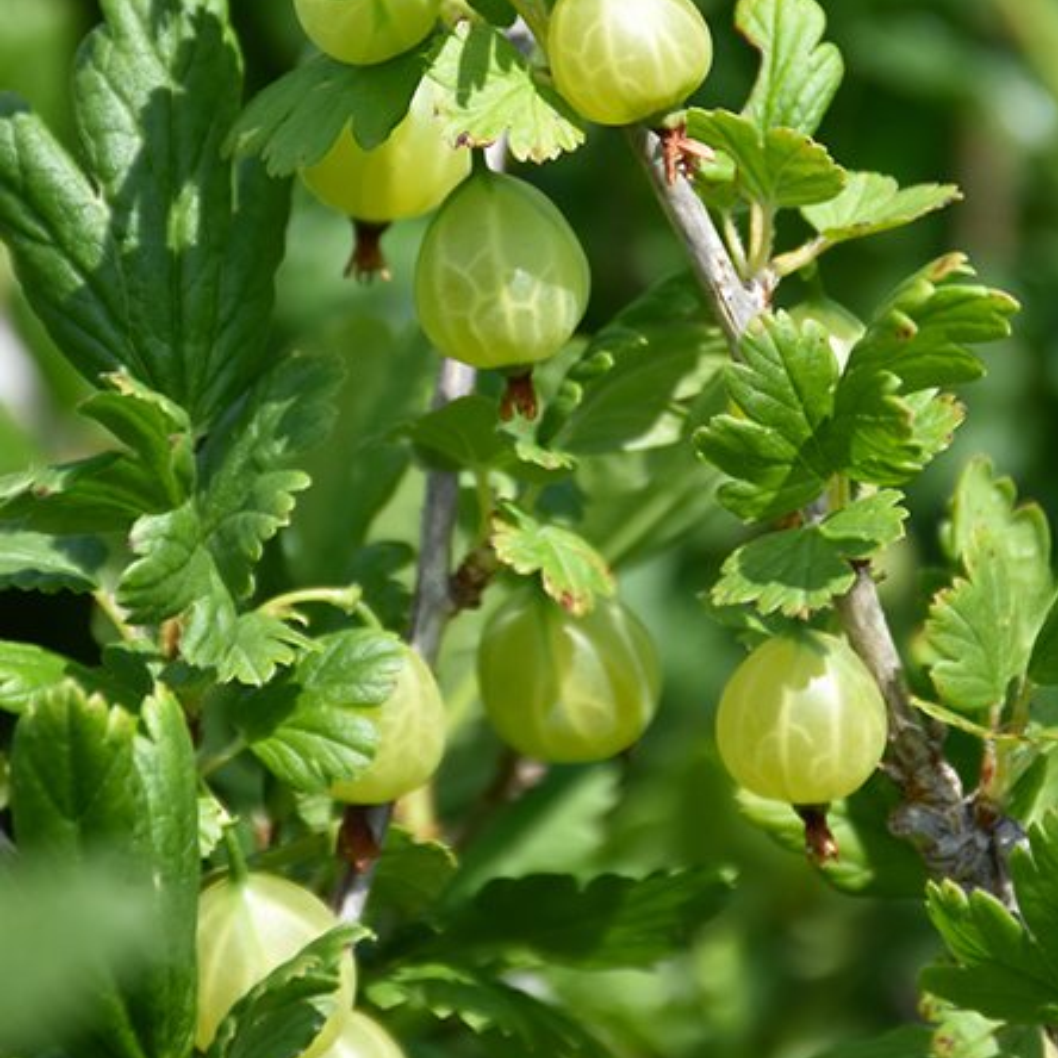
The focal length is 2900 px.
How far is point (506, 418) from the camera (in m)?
0.284
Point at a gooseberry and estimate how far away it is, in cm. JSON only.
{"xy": [260, 949], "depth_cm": 27.3}
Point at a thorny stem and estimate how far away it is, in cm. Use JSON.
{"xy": [863, 613], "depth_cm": 28.1}
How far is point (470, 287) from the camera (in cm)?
27.3
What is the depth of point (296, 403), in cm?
28.1
